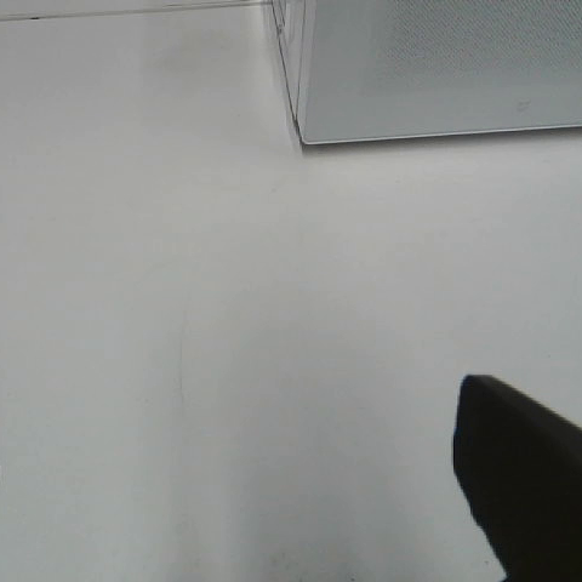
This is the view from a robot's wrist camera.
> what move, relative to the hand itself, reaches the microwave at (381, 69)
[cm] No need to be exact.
13 cm right / 5 cm up / 39 cm forward
